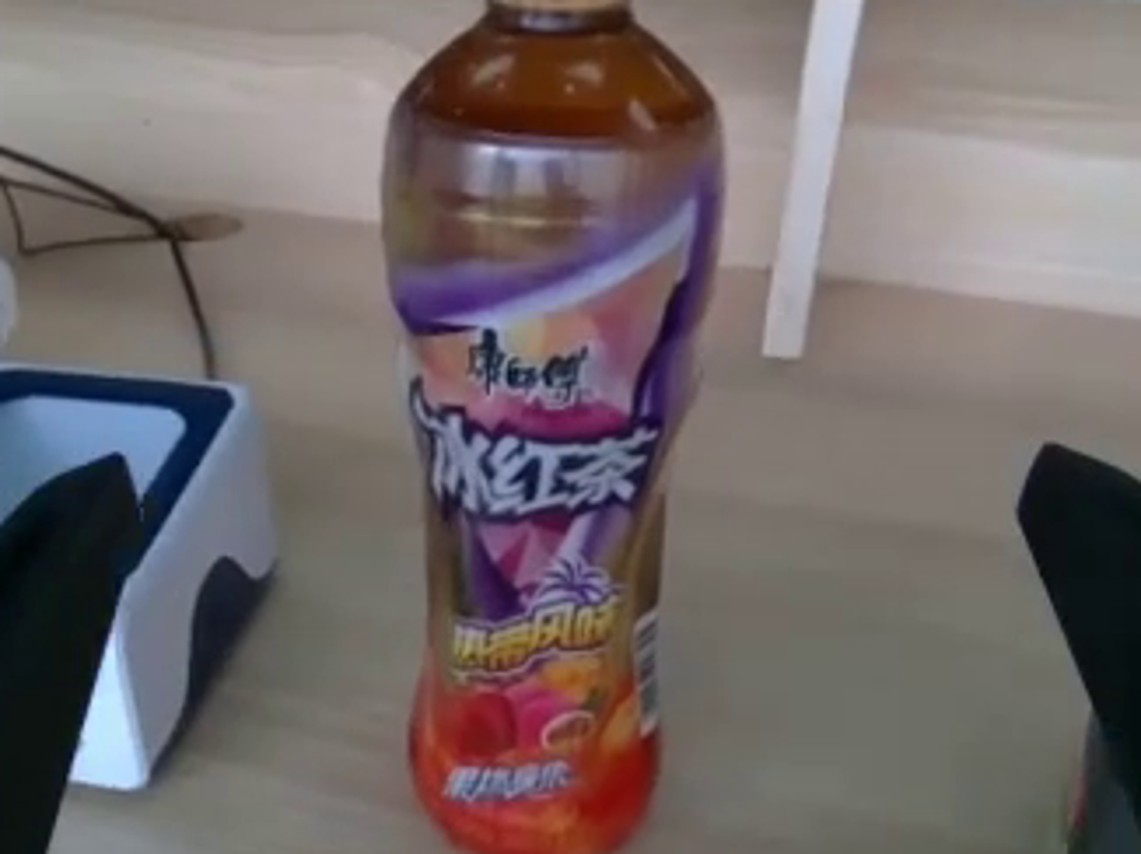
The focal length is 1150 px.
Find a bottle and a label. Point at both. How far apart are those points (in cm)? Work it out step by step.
Bottle: pixel (558, 152), depth ~ 18.0 cm
Label: pixel (551, 358), depth ~ 19.6 cm
Gap in the image plane ~ 3.0 cm
Depth gap = 19.6 - 18.0 = 1.6 cm
Distance = sqrt(gap in the image plane**2 + depth gap**2) = sqrt(3.0**2 + 1.6**2) = 3.4 cm
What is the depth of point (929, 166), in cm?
51.7
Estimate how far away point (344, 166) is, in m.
0.63
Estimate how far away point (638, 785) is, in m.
0.28
